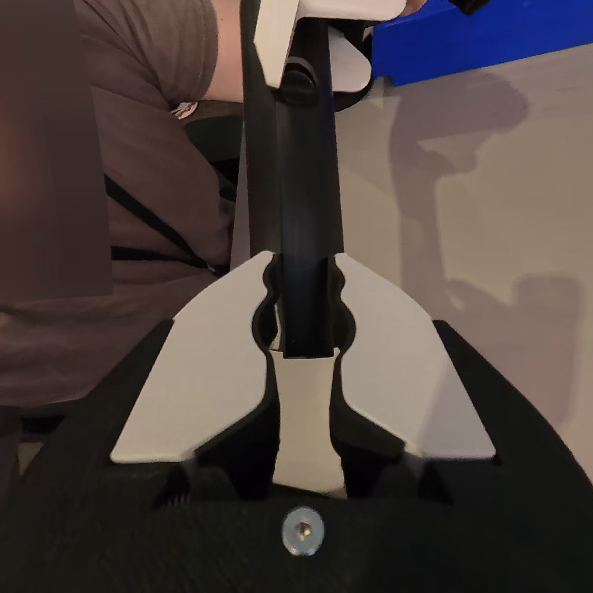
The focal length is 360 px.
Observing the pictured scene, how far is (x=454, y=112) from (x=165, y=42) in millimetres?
315

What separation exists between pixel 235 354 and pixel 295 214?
7.8 centimetres

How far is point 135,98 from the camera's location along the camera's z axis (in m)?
0.36

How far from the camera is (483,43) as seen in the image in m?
0.35

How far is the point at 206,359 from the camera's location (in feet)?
0.28

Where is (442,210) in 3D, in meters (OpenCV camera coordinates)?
(0.158, -0.095, 0.384)

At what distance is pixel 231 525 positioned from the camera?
0.174ft

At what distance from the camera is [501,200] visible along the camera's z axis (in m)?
0.36

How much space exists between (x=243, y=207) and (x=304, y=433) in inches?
11.73

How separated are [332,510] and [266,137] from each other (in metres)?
0.14

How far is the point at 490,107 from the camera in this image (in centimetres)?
37.9

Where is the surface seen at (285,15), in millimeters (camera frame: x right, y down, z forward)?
(-4, -115, 142)

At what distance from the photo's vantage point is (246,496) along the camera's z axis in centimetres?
40.4

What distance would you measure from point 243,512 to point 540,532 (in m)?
0.04

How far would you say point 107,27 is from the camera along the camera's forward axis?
0.32 metres

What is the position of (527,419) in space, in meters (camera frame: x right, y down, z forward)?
(0.044, 0.023, 0.070)

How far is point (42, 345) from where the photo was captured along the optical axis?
1.034ft
